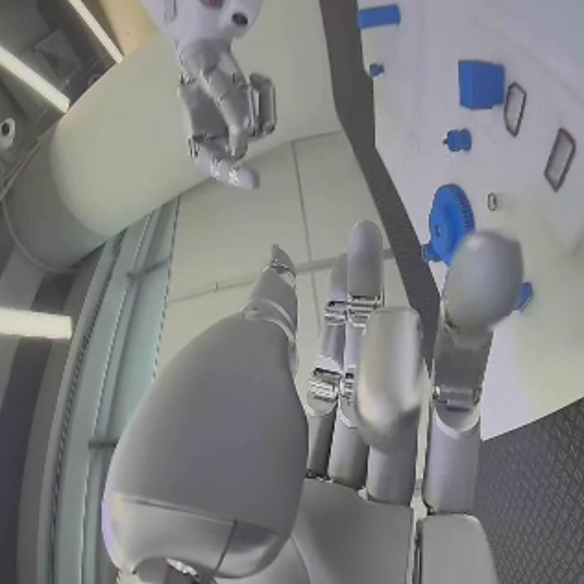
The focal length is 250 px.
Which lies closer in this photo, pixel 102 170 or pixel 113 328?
pixel 102 170

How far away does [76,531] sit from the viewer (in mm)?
980

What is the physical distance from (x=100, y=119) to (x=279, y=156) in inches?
44.69

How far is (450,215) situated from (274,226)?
124.7 centimetres

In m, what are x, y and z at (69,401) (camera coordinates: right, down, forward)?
(-1.548, 0.554, 1.236)

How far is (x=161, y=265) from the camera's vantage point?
1881 mm

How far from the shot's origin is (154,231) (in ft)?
6.916

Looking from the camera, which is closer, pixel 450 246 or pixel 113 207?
pixel 450 246

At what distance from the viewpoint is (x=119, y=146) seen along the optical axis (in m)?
1.165

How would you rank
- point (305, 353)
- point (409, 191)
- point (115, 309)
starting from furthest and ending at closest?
point (115, 309) → point (305, 353) → point (409, 191)

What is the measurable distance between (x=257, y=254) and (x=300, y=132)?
82.4cm

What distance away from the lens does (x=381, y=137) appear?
14.48 inches

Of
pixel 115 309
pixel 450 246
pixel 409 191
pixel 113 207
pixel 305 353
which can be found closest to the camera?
pixel 450 246

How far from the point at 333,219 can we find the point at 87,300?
1.798 m

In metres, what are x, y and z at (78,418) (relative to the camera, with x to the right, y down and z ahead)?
(-1.513, 0.663, 1.269)

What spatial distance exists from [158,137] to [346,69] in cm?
120.4

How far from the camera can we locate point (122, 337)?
169.7 centimetres

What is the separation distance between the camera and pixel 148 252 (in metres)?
2.020

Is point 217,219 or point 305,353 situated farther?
point 217,219

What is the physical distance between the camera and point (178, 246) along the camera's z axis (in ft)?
4.909

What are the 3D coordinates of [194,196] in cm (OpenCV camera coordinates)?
(-68.3, -56.0, 168.1)

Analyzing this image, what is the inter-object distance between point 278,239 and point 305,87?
0.821 m

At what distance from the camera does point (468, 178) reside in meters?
0.167
